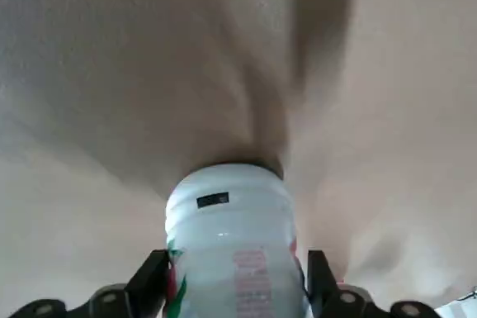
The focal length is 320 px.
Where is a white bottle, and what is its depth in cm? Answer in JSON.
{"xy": [236, 287], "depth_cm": 11.9}
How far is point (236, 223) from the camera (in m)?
0.134
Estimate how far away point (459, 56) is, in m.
0.118
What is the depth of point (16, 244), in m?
0.186
